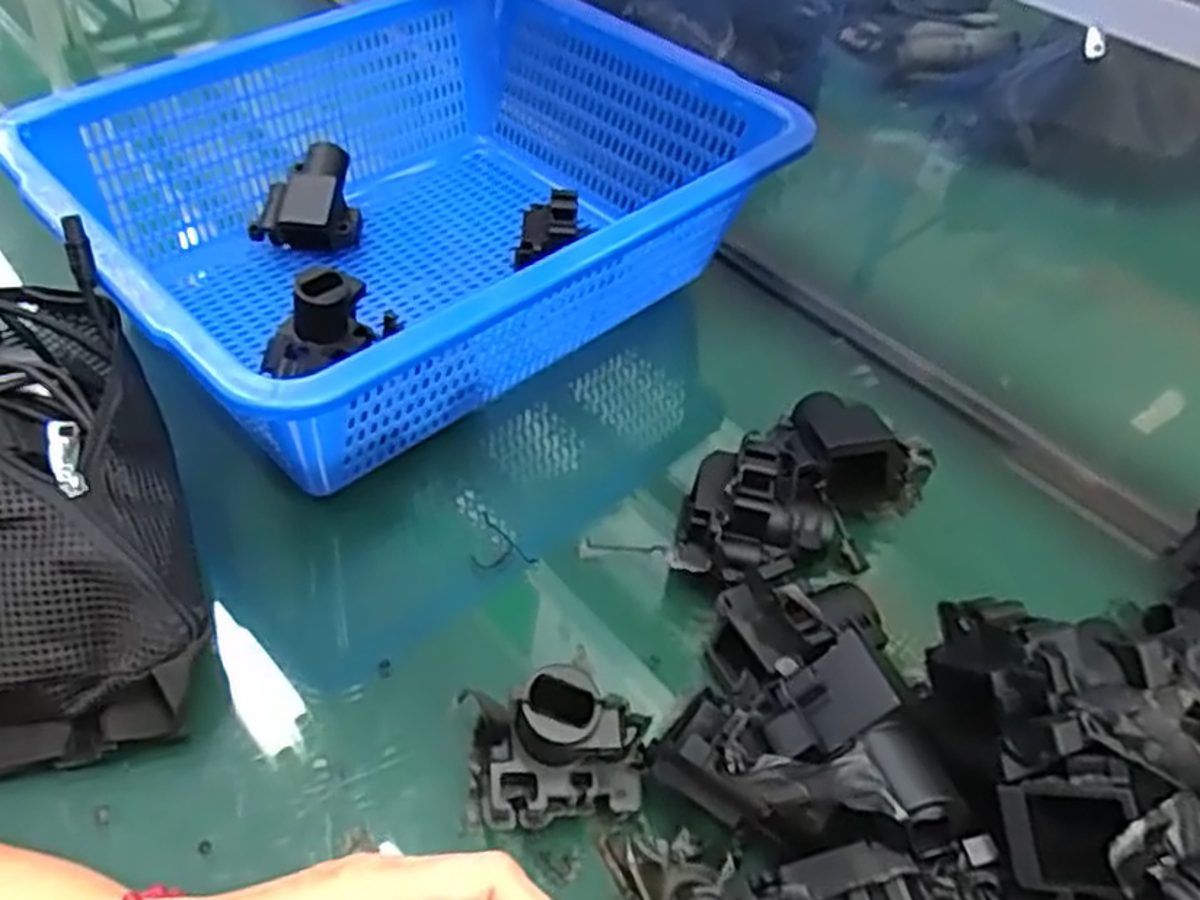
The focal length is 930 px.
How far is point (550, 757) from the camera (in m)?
0.342
